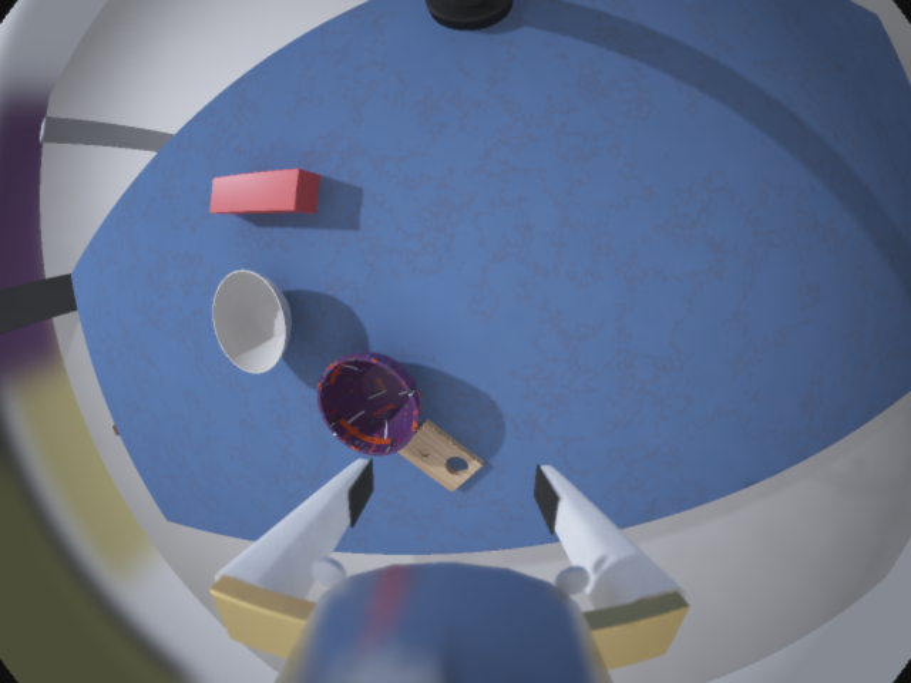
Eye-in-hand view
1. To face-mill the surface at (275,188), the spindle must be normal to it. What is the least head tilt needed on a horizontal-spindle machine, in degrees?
90
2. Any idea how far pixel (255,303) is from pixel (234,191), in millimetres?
135
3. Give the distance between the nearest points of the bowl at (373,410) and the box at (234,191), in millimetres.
150
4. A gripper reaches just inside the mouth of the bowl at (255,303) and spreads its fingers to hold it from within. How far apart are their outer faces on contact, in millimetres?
109
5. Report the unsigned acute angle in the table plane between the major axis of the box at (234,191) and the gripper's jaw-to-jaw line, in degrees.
5
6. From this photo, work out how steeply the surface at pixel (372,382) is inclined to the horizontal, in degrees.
0
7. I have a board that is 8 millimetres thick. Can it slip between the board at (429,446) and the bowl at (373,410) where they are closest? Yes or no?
Yes
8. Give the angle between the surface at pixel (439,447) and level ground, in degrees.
0
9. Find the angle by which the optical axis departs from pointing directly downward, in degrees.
18
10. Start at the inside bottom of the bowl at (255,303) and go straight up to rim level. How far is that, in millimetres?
46
